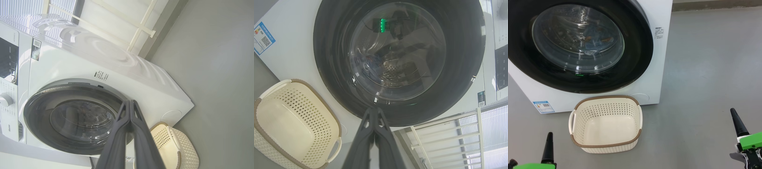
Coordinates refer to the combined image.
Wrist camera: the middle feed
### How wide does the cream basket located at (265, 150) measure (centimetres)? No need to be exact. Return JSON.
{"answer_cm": 28}

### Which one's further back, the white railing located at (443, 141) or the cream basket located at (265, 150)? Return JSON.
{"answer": "white railing"}

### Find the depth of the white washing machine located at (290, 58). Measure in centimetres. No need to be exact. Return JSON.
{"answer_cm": 42}

